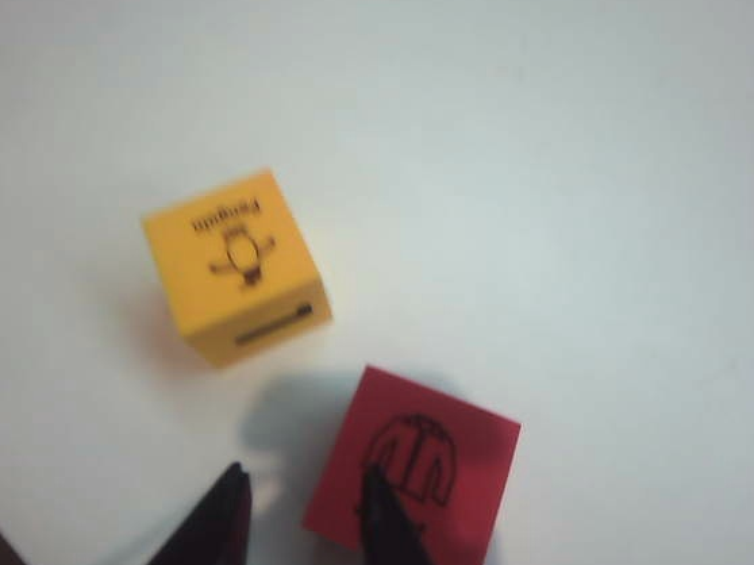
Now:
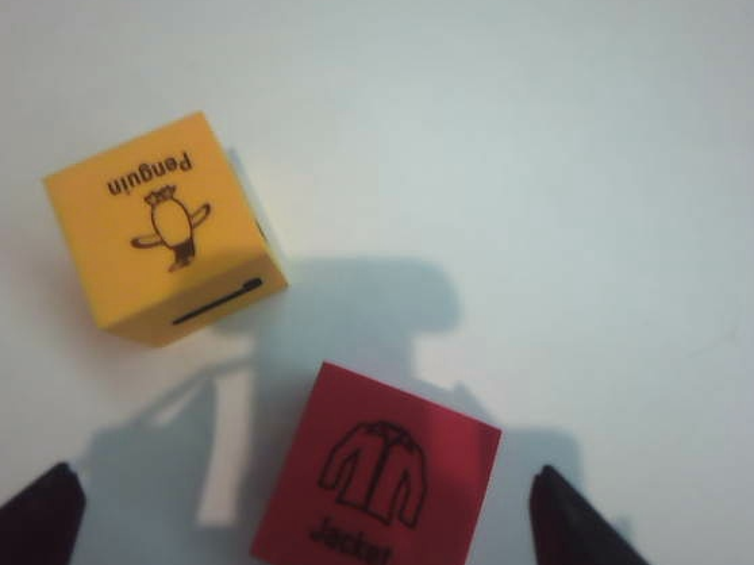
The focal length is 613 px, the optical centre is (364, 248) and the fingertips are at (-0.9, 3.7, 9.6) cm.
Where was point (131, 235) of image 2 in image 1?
[210, 263]
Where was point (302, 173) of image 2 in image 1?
[346, 226]
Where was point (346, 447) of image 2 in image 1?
[385, 436]
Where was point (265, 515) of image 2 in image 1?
[315, 492]
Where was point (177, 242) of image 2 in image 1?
[247, 268]
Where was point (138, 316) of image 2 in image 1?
[213, 328]
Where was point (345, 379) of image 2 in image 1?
[385, 379]
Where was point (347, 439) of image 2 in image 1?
[387, 430]
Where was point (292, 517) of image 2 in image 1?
[339, 494]
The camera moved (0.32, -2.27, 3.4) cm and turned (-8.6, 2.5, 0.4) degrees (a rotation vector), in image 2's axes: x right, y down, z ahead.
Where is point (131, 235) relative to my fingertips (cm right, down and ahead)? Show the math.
Match in image 1: (210, 263)
Lens distortion: small
Corrected for the turn = (210, 263) rotated by (8.6, -2.5, -0.4) degrees = (180, 171)
Shift in y = 171 − 235 = -64 px
Pixels from centre = 171 − 248 = -77 px
Depth = (focal length × move down − pixels from centre × move ahead) / shift = (613 × (-2.27) − (-77) × 3.4) / (-64) = (-1391.51 − (-261.8)) / (-64) = -1129.71 / (-64) = 17.7 cm
Right of the camera = (x − centre x) × depth / focal length = (131 − 364) × 17.7 / 613 = -6.7 cm
Down from the camera = (y − centre y) × depth / focal length = (235 − 248) × 17.7 / 613 = -0.4 cm
Offset = (right, down, depth) − fingertips = (-6.7, -0.4, 17.7) − (-0.9, 3.7, 9.6) = (-5.8, -4.1, 8.1) cm
Would closing now pinch that exact spot? no
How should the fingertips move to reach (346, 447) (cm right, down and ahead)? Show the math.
Match in image 1: (385, 436)
Lens distortion: small
Corrected for the turn = (385, 436) rotated by (8.6, -2.5, -0.4) degrees = (359, 339)
Shift in y = 339 − 447 = -108 px
Pixels from centre = 339 − 248 = 91 px
Depth = (focal length × move down − pixels from centre × move ahead) / shift = (613 × (-2.27) − 91 × 3.4) / (-108) = (-1391.51 − 309.4) / (-108) = -1700.91 / (-108) = 15.7 cm
Right of the camera = (x − centre x) × depth / focal length = (346 − 364) × 15.7 / 613 = -0.5 cm
Down from the camera = (y − centre y) × depth / focal length = (447 − 248) × 15.7 / 613 = 5.1 cm
Offset = (right, down, depth) − fingertips = (-0.5, 5.1, 15.7) − (-0.9, 3.7, 9.6) = (0.4, 1.4, 6.1) cm
Would closing now pinch that exact spot? no
